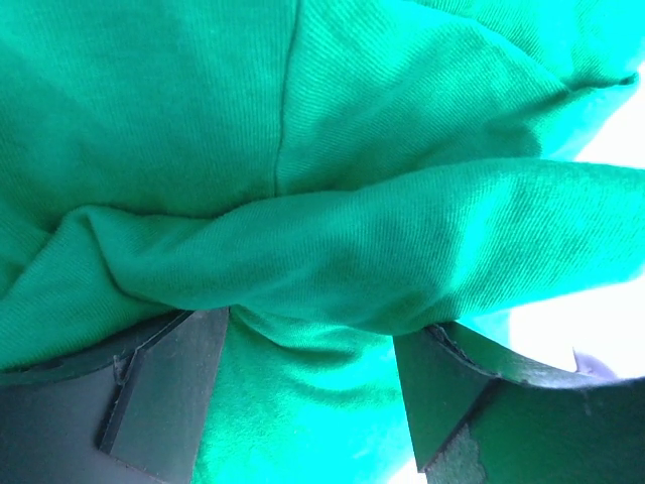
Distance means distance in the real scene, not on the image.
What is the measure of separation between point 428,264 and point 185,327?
65mm

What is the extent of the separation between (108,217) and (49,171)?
0.053 ft

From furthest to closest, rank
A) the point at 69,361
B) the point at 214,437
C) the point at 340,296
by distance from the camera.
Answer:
the point at 214,437 → the point at 340,296 → the point at 69,361

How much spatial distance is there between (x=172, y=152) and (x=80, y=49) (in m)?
0.027

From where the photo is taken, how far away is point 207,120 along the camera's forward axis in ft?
0.293

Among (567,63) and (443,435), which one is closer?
(443,435)

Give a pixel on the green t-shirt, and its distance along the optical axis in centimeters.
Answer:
(303,151), 9.8 centimeters

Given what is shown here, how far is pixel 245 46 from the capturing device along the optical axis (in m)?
0.084

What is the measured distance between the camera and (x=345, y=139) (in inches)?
3.95

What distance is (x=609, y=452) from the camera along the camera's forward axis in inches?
1.59

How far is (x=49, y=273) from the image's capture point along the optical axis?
0.285 ft

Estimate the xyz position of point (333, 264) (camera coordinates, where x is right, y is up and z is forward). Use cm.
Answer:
(0.3, -0.4, 9.3)

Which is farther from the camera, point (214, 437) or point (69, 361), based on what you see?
point (214, 437)

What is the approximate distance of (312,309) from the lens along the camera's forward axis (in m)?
0.101

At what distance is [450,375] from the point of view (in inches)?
3.13

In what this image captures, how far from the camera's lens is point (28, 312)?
82 mm

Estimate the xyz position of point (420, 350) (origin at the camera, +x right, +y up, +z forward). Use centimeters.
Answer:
(2.6, -2.7, 10.3)

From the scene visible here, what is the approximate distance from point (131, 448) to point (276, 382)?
6.5 cm
